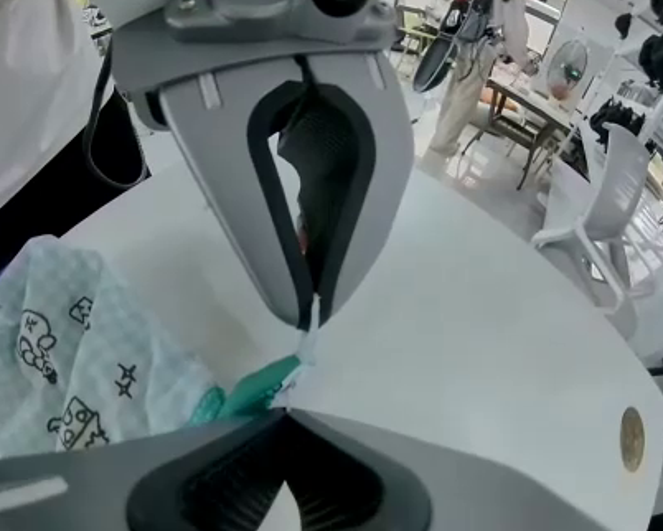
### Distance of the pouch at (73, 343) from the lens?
7.7 centimeters.

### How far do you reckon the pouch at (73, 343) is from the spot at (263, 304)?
10.4 centimeters.

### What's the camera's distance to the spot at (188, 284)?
13.8 centimeters.

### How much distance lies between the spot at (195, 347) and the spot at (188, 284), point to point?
4.3 centimeters.

